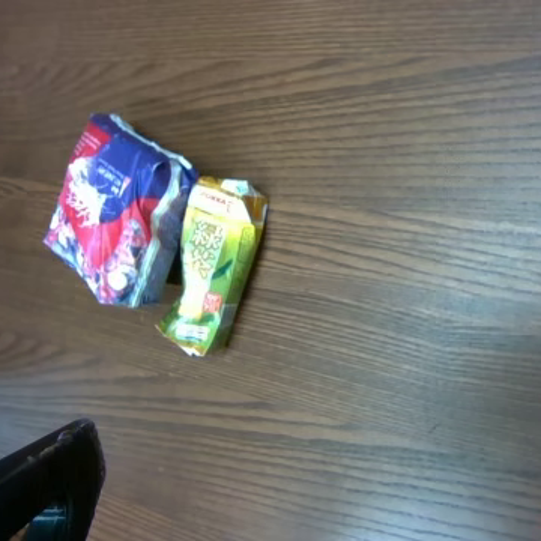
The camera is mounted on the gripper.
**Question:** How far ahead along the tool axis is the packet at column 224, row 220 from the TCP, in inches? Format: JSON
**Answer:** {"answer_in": 11.3}

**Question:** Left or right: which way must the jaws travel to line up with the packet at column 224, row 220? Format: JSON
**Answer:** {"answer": "left"}

